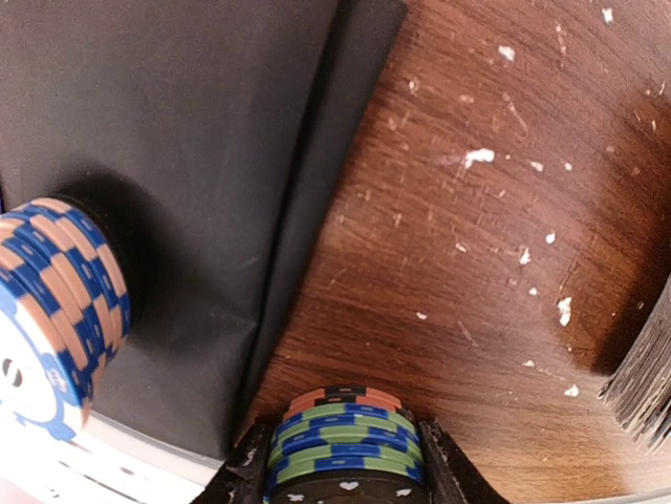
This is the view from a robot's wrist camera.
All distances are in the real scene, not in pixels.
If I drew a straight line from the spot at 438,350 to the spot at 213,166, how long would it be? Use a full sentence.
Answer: From the spot at 438,350 to the spot at 213,166 it is 62 mm.
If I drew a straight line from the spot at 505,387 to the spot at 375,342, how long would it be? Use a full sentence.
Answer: From the spot at 505,387 to the spot at 375,342 it is 41 mm.
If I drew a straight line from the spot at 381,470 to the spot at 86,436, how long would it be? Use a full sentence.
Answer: From the spot at 381,470 to the spot at 86,436 it is 113 mm.
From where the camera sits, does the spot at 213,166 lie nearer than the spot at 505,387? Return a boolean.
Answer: true
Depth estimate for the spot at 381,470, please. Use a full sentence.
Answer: Seen from the camera, the spot at 381,470 lies at a depth of 65 mm.
